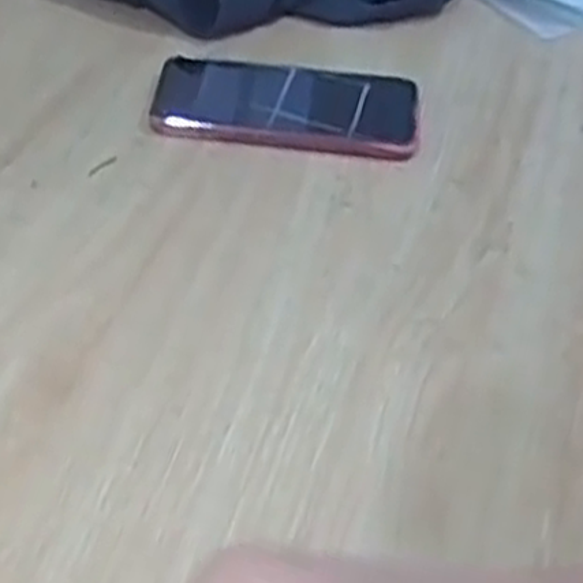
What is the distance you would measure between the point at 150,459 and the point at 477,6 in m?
0.478

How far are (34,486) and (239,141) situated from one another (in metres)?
0.277

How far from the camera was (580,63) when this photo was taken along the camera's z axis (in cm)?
74.7

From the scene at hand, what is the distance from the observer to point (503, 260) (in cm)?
58.5

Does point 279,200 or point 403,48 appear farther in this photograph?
point 403,48

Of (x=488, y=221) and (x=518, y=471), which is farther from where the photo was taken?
(x=488, y=221)

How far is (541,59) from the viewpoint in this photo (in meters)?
0.749

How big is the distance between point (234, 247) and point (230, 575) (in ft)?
1.223

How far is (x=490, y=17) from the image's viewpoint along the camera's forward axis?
0.786m

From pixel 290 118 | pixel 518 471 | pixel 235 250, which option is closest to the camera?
pixel 518 471

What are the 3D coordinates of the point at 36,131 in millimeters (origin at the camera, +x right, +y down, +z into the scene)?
(-152, -95, 627)

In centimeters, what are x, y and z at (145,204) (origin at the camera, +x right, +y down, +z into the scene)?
(-8.0, -4.8, 58.5)

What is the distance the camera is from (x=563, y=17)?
785 millimetres

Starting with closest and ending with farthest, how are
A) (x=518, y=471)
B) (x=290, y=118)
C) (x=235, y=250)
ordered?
(x=518, y=471) < (x=235, y=250) < (x=290, y=118)

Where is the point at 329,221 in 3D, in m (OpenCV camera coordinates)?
(0.021, -0.038, 0.593)

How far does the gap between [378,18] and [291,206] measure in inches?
8.90

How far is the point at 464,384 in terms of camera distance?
513 mm

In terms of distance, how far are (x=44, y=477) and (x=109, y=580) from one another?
0.189 ft

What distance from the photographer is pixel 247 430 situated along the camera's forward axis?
1.557 feet

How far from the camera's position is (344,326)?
1.755 feet

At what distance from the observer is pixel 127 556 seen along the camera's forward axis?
0.418 meters

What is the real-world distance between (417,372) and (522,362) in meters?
0.051
